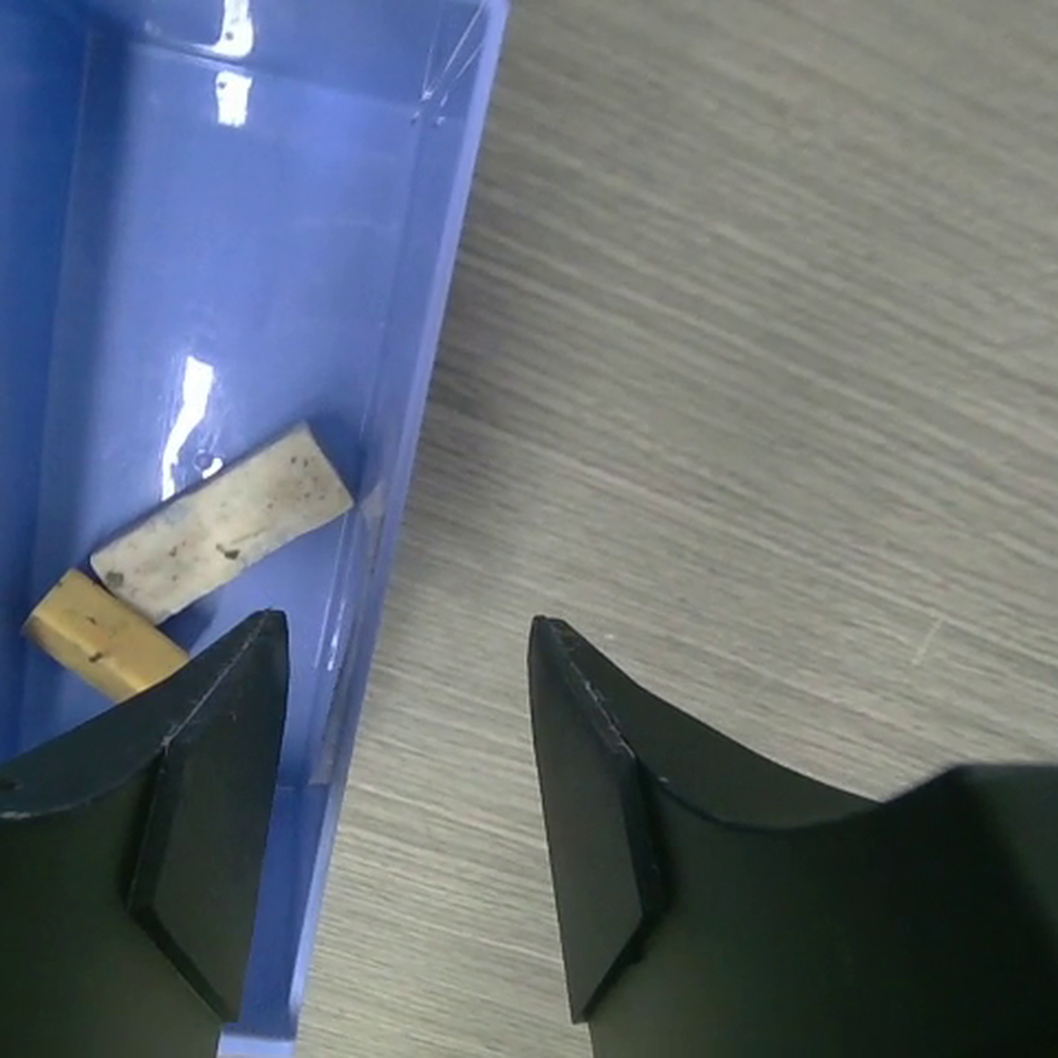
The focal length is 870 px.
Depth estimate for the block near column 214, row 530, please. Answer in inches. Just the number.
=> 7.3
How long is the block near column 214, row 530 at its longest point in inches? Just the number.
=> 2.2
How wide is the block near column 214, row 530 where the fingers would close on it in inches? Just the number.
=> 0.8
